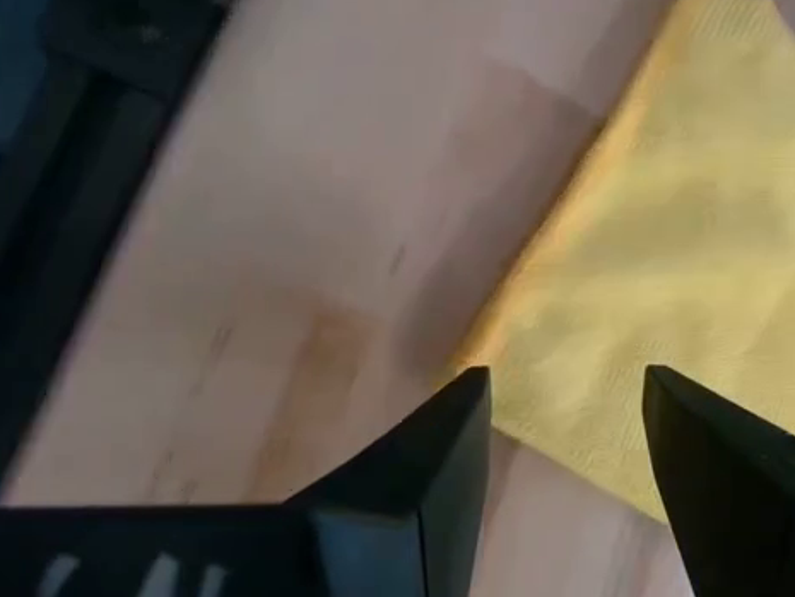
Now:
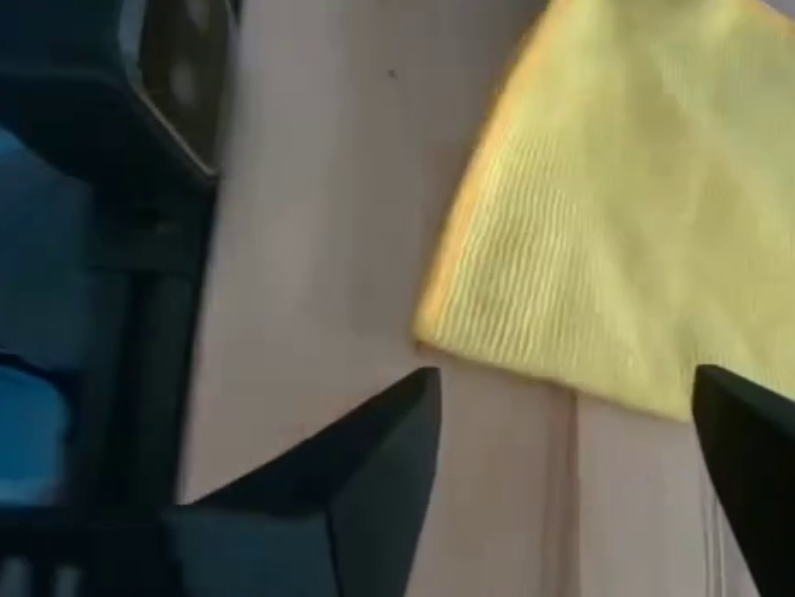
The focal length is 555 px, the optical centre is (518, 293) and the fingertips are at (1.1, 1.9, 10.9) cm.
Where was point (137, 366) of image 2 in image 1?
[73, 177]
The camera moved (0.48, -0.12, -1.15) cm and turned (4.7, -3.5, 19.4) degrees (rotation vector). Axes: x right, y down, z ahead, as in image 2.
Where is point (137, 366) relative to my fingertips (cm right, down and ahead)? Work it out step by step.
Match in image 1: (73, 177)
Lens distortion: small
Corrected for the turn = (73, 177) rotated by (-4.7, 3.5, -19.4) degrees = (122, 368)
Parallax in x = 122 - 137 = -15 px
Pixels from centre = 122 - 518 = -396 px
Depth = (focal length × move right - pixels from centre × move ahead) / parallax = (555 × 0.48 - (-396) × (-1.15)) / (-15) = (266.4 - 455.4) / (-15) = -189 / (-15) = 12.6 cm
Right of the camera ≈ -8.8 cm
Down from the camera ≈ 1.7 cm
Offset = (right, down, depth) - fingertips = (-8.8, 1.7, 12.6) - (1.1, 1.9, 10.9) = (-9.9, -0.2, 1.7) cm
Would closing now pinch that exact spot? no
